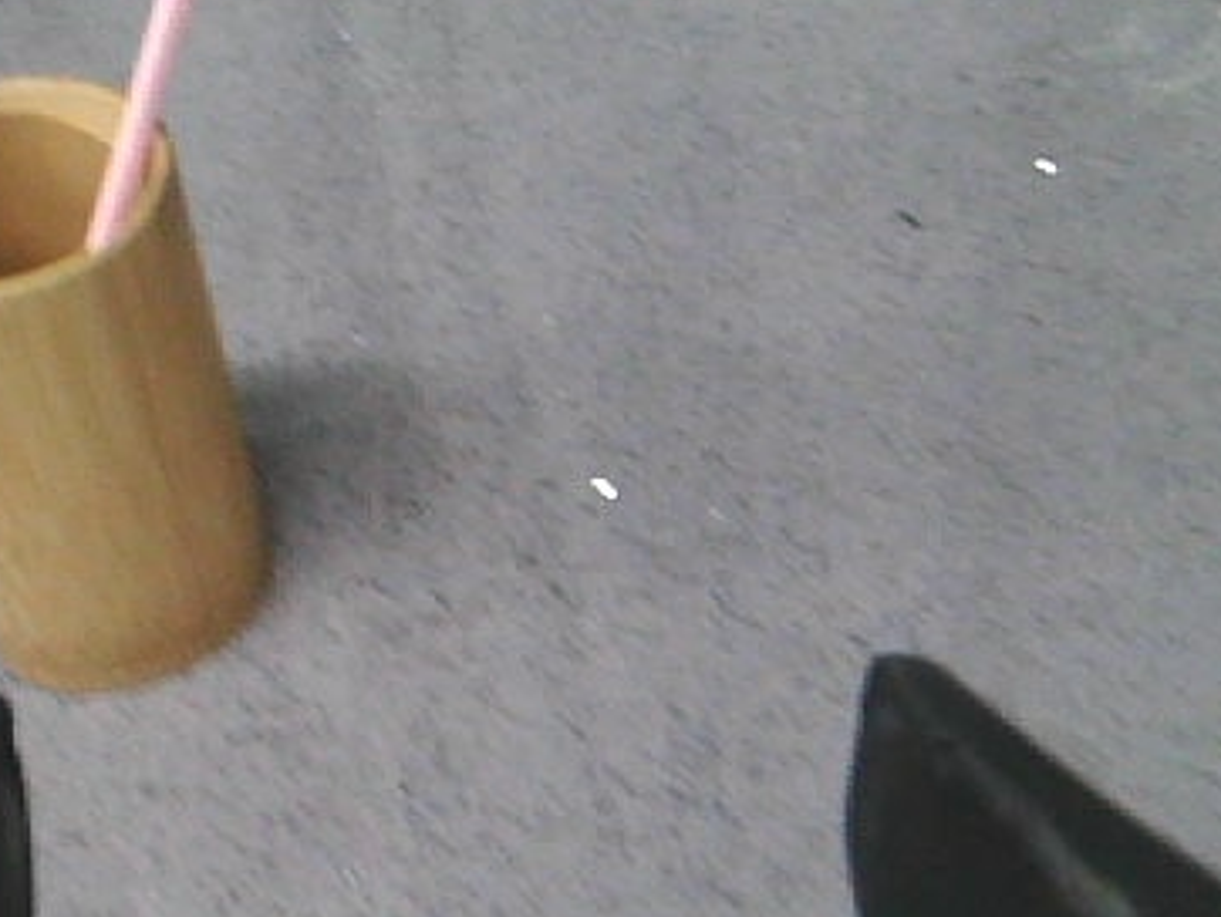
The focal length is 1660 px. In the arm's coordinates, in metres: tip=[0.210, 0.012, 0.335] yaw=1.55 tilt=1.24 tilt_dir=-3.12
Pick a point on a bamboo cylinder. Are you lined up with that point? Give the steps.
Bamboo cylinder: pixel (55, 392)
Going straight down, the gripper lands: below the image
Offset right in the image ≈ -0.099 m
Offset up in the image ≈ 0.193 m
Image right, in the arm's axes = (cos(yaw), sin(yaw)) = (cos(1.55), sin(1.55)) = (0.021, 1.000)
Image up, in the arm's axes = (-sin(yaw), cos(yaw)) = (-1.000, 0.021)
Move = offset right × image right + offset up × image up = -0.099 × (0.021, 1.000) + 0.193 × (-1.000, 0.021) = (-0.195, -0.095) m
Target = tip + move = (0.210, 0.012) + (-0.195, -0.095) = (0.015, -0.083) m
Distance to move = √((-0.195)² + (-0.095)²) = 0.217 m
Lined up (within 0.02 m)? 0.217 ≥ 0.02, so no
